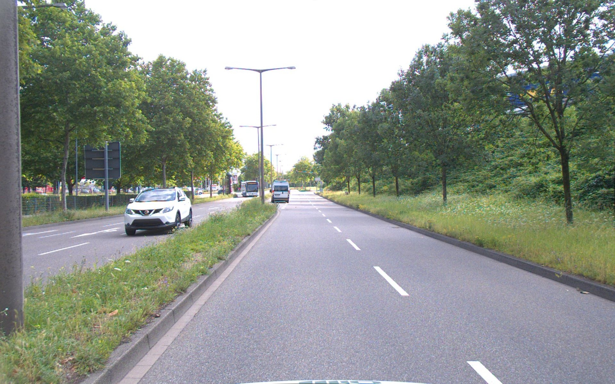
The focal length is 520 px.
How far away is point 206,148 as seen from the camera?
5803cm

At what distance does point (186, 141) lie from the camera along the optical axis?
53.9 m

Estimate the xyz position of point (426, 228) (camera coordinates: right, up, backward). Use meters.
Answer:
(4.27, -1.41, -19.33)

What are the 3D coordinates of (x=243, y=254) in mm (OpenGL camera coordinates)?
(-1651, -1497, -12319)

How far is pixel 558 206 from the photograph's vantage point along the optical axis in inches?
820

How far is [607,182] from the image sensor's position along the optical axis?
2014 centimetres

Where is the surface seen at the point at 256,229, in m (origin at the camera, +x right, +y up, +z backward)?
(-1.93, -1.33, -17.75)

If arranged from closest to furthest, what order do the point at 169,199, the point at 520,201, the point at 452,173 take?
the point at 169,199, the point at 520,201, the point at 452,173

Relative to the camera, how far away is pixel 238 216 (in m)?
20.2

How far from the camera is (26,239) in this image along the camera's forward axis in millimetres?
18436

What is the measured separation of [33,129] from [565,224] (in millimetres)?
29876

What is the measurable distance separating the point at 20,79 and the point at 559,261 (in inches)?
701

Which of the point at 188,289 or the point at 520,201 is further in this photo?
the point at 520,201

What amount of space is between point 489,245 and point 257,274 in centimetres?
668

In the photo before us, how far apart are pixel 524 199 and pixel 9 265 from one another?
69.7ft

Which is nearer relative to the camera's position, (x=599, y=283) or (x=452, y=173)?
(x=599, y=283)

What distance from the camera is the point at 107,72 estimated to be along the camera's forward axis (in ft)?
107

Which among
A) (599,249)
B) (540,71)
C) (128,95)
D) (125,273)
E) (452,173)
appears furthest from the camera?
(452,173)

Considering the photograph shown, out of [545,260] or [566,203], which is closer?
[545,260]

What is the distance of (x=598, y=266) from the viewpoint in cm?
892

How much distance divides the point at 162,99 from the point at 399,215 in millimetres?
35377

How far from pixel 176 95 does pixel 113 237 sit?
39.8 m

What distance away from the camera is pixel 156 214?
19072 millimetres
